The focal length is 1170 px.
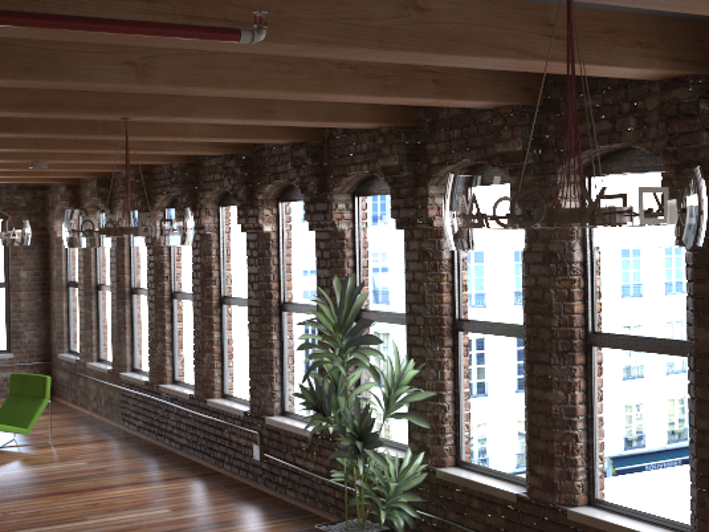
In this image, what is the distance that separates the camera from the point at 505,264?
7.86 m

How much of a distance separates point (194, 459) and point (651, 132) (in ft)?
25.0

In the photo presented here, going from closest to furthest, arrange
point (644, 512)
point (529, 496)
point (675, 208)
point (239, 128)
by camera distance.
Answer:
point (675, 208) < point (644, 512) < point (529, 496) < point (239, 128)

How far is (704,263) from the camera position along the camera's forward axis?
598 cm

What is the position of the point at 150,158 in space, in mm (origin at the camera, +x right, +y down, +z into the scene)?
(-2064, -1091, 11994)

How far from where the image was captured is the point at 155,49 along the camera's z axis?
5.90 metres

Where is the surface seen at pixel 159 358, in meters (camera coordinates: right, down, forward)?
(-2.22, 1.06, 13.58)

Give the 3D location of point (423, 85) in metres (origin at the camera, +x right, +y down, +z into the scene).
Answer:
(0.39, -1.03, 6.65)

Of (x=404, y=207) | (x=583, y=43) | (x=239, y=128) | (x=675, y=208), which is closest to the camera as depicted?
(x=675, y=208)

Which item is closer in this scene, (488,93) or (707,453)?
(707,453)

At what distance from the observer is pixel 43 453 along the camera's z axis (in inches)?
522

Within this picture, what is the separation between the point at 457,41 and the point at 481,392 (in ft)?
11.9

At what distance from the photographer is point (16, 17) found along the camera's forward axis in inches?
140

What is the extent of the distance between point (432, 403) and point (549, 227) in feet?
17.3

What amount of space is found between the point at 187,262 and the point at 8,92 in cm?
623

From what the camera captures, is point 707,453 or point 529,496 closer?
point 707,453

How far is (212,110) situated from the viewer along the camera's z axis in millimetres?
7614

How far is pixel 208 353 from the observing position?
1227 cm

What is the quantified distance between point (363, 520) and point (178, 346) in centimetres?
570

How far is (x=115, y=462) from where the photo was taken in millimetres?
12587

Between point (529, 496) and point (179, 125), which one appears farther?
point (179, 125)

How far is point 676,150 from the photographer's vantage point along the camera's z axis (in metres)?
5.95

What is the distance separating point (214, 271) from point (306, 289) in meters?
1.98
